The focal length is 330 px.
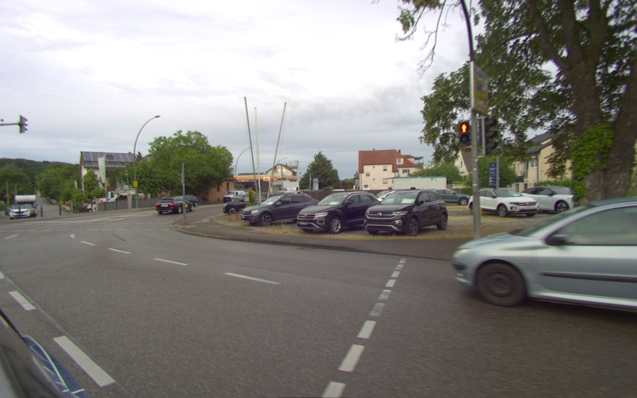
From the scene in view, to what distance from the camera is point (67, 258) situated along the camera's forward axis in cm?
894

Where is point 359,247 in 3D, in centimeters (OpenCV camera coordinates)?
(129, 134, 920)

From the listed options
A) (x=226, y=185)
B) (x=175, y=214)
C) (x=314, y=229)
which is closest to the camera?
(x=314, y=229)

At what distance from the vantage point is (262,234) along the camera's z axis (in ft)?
44.2

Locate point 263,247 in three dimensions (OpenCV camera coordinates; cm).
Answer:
(-159, 153, 1058)

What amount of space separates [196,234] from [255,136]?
29.7 ft

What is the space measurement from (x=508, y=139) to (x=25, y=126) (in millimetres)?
24147

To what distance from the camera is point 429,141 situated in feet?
39.6

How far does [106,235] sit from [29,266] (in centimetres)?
764

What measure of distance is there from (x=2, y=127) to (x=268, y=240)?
57.5ft

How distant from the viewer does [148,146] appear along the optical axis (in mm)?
46465

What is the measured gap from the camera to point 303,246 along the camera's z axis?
1043 centimetres

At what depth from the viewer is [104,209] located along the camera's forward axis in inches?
1461

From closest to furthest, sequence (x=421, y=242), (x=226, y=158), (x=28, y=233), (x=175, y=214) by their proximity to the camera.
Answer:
(x=421, y=242) < (x=28, y=233) < (x=175, y=214) < (x=226, y=158)

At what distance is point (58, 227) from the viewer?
19.4 m

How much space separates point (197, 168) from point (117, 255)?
123 feet

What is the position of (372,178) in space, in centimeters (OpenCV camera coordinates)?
(1377, -437, 7765)

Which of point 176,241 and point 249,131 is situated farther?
point 249,131

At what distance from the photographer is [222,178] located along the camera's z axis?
49853 mm

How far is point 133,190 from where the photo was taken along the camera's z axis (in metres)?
38.4

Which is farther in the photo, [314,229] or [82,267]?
[314,229]

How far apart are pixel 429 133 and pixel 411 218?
323 centimetres
